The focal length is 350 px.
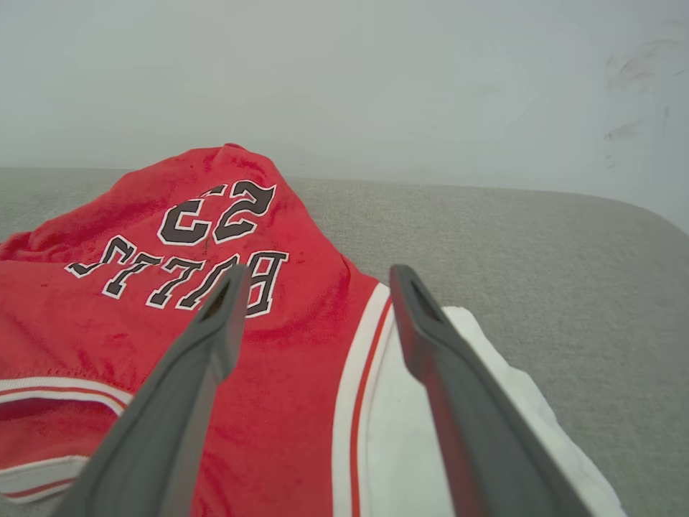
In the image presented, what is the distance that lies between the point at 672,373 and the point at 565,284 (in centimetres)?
8.4

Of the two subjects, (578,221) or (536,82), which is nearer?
(578,221)

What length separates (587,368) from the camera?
225mm

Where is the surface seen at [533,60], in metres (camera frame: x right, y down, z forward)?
(0.254, -0.267, 0.481)

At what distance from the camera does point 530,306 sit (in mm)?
261

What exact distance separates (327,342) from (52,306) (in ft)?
0.61

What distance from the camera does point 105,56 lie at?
19.42 inches

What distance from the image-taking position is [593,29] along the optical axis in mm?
455

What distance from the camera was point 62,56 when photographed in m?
0.49

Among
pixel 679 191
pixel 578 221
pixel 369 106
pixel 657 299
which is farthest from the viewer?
pixel 679 191

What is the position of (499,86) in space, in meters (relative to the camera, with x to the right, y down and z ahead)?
(0.217, -0.242, 0.503)

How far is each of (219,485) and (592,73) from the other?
2.051 ft

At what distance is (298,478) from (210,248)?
182mm

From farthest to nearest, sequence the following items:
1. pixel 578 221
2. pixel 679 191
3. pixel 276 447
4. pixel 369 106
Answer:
pixel 679 191, pixel 369 106, pixel 578 221, pixel 276 447

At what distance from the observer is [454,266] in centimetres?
28.8

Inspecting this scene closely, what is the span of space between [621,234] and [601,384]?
0.677ft

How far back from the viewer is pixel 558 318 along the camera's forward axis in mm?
254

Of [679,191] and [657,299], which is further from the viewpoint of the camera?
[679,191]

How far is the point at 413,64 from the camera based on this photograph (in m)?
0.49

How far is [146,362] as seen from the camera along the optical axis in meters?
0.19

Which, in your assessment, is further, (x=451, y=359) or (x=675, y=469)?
(x=675, y=469)

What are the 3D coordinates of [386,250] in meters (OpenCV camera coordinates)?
(0.035, -0.007, 0.299)

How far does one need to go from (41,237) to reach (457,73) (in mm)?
525
